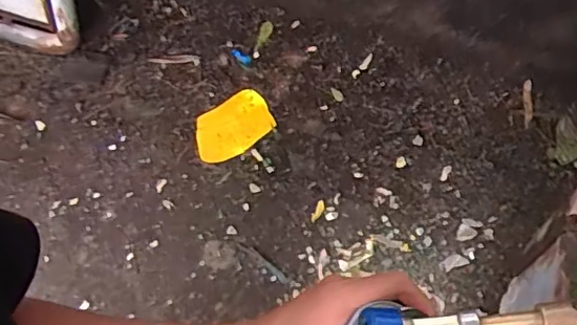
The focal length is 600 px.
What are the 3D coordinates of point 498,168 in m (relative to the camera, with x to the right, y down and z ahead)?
(0.538, 0.015, 1.531)

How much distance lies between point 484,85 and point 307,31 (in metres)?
0.496

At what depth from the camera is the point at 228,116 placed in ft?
5.078

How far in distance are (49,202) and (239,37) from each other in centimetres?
65.4

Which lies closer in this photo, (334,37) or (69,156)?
(69,156)

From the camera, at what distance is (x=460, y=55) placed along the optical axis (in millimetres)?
1598

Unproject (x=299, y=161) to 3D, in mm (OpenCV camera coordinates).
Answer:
(28, -1, 1510)

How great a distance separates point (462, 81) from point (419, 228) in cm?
43.1

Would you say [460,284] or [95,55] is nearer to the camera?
[460,284]

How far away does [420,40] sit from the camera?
158.7cm

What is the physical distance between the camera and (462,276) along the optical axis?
1433 millimetres

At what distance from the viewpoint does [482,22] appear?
59.25 inches

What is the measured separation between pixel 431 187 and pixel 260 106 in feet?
1.580

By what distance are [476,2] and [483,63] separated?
0.195m

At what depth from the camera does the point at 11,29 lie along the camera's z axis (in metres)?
1.552

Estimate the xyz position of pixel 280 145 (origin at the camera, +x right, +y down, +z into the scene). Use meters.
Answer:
(-0.020, -0.044, 1.528)

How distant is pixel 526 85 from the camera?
63.09 inches

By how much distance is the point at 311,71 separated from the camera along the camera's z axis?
5.232ft

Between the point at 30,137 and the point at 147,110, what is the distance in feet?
0.954

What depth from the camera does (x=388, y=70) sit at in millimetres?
1607
